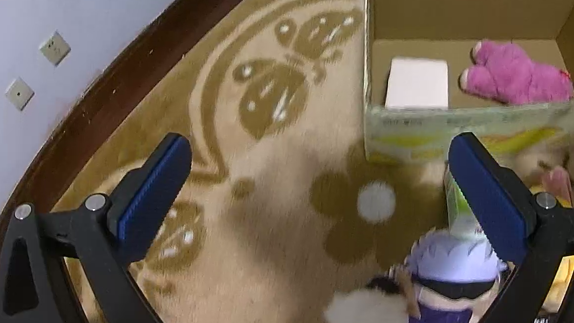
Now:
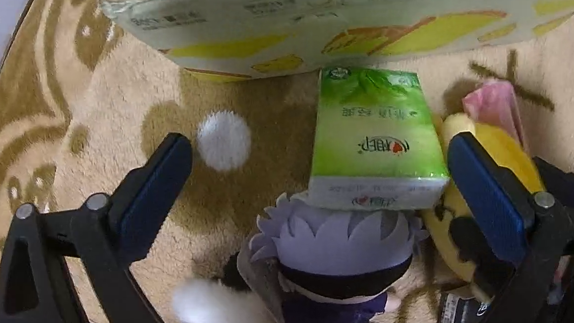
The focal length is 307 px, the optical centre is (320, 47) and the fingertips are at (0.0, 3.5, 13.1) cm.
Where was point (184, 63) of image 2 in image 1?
[376, 147]
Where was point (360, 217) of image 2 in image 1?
[475, 245]
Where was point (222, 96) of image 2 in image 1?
[378, 173]
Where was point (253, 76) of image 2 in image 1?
[406, 160]
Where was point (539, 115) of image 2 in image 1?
out of view
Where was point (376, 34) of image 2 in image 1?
[490, 140]
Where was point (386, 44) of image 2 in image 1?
[494, 145]
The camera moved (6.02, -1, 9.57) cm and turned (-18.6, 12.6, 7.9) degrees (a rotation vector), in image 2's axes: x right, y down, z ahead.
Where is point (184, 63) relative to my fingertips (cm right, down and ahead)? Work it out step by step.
Match in image 1: (376, 147)
Lens distortion: too large to triangulate
Depth by eye ≈ 13.6 cm
Right of the camera ≈ -6.5 cm
Down from the camera ≈ 0.7 cm
Offset = (right, down, depth) - fingertips = (-6.5, 0.7, 13.6) - (0.0, 3.5, 13.1) = (-6.5, -2.8, 0.5) cm
If I closed now, would that point be between the fingertips? no
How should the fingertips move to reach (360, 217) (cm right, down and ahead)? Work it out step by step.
Match in image 1: (475, 245)
Lens distortion: too large to triangulate
Depth by eye ≈ 11.1 cm
Right of the camera ≈ 1.6 cm
Down from the camera ≈ 6.9 cm
Offset = (right, down, depth) - fingertips = (1.6, 6.9, 11.1) - (0.0, 3.5, 13.1) = (1.6, 3.4, -2.0) cm
If I closed now, would that point be between the fingertips? no
